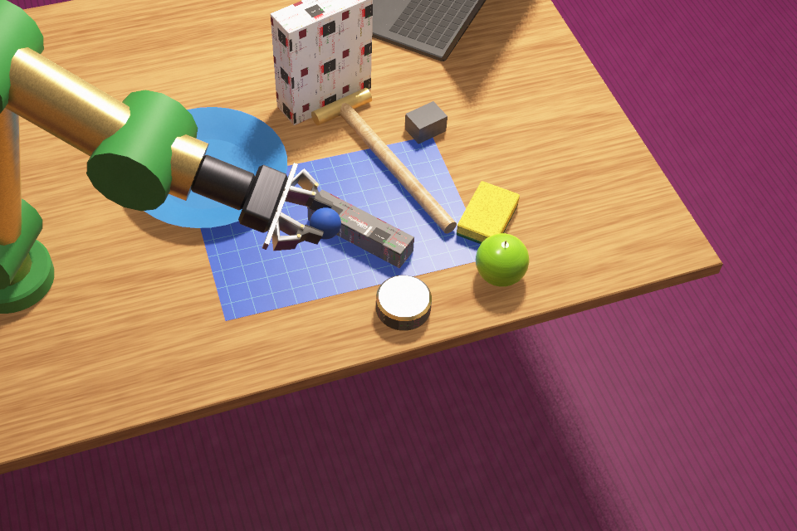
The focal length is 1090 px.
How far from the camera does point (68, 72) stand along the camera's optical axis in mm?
1298

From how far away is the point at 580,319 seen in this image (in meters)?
2.621

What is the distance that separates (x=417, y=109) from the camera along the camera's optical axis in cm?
188.6

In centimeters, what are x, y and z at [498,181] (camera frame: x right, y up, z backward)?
(16.9, 14.3, -184.5)

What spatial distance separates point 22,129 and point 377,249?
665 mm

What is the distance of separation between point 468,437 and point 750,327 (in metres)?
0.760

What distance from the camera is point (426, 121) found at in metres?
1.871

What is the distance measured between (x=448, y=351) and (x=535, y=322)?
86.5cm

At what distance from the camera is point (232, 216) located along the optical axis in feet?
5.757

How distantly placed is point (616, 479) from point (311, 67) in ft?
3.764

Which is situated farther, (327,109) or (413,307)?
(327,109)

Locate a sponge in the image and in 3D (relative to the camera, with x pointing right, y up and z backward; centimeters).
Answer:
(487,212), at (14.5, 8.5, -176.6)

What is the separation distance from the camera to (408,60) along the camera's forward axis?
2.015 m

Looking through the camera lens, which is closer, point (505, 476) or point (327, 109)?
point (327, 109)

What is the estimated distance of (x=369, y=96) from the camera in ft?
6.317

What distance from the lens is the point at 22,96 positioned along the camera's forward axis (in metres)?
1.269

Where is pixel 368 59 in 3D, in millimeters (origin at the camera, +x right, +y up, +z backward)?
(-53, 360, -1900)
